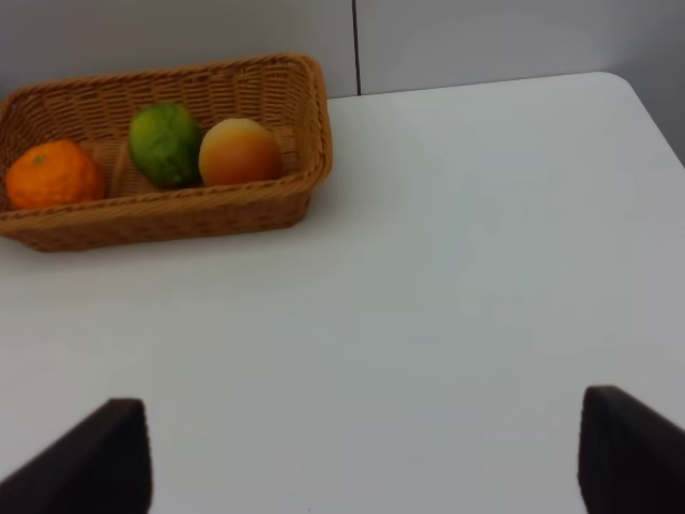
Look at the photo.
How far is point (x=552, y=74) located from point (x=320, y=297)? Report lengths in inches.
14.7 in
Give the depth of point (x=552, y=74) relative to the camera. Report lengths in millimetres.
687 mm
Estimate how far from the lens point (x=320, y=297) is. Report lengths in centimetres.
49.9 cm
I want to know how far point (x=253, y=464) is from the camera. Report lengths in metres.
0.408 m
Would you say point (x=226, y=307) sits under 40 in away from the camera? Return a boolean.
True
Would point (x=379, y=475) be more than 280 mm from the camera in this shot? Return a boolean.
True
